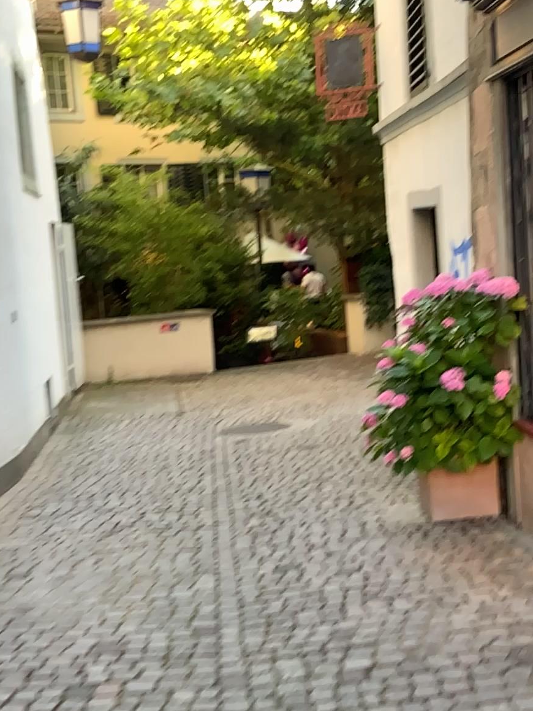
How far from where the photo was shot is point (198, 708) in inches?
127

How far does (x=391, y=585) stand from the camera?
4285 millimetres

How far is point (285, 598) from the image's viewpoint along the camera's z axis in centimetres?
425

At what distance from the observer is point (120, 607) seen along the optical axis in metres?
4.28

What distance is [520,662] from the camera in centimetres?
330
